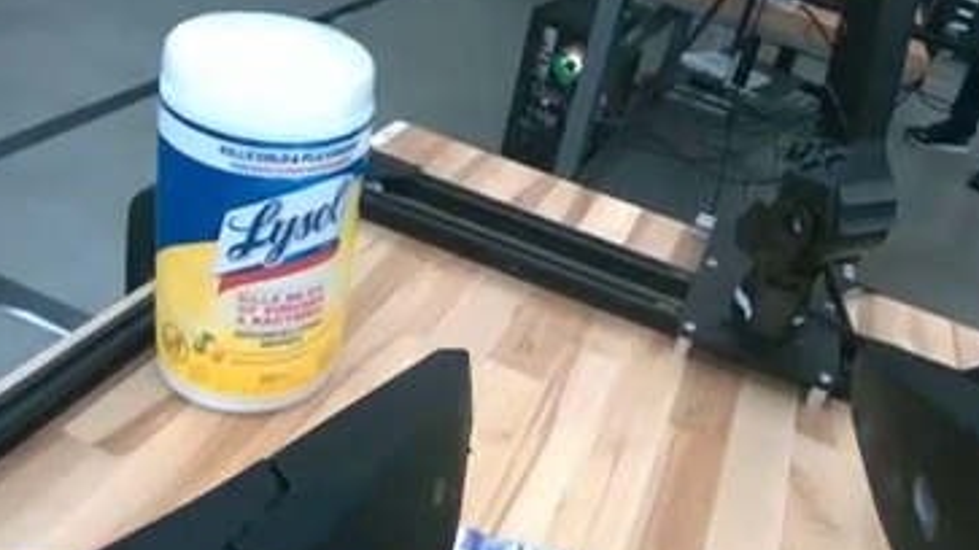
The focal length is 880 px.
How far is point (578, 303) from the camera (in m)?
0.701
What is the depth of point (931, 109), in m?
3.742
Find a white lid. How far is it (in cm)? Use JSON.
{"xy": [268, 74], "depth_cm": 43.1}
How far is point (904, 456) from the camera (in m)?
0.093
